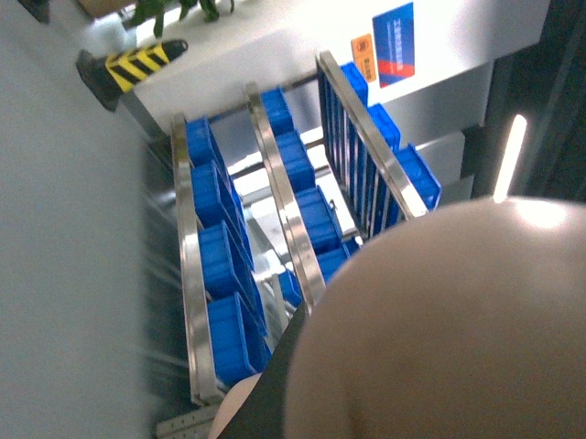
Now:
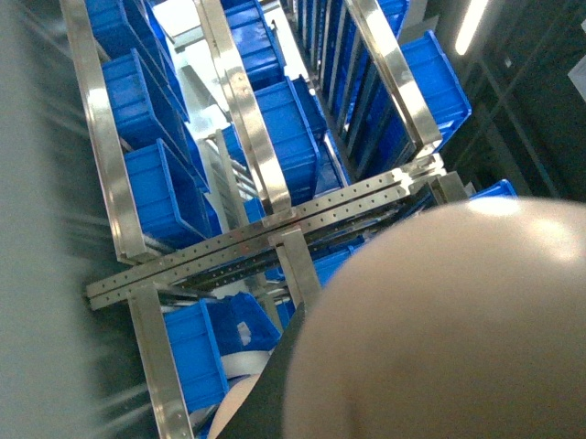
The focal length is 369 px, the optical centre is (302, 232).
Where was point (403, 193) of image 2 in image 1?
hidden
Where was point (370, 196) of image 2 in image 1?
hidden
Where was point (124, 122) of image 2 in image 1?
[210, 277]
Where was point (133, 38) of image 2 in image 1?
[222, 212]
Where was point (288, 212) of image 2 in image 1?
hidden
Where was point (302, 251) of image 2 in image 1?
hidden
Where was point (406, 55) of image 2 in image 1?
hidden
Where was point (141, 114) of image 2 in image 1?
[223, 271]
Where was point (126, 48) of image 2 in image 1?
[217, 220]
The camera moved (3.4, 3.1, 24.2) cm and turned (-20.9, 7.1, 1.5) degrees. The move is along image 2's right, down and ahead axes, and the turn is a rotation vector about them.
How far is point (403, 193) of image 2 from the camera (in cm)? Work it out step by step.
Match in image 1: hidden, so can't triangulate
Estimated depth ≈ 133.6 cm
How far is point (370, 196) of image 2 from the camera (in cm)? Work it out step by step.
Match in image 1: hidden, so can't triangulate
Estimated depth ≈ 134.7 cm
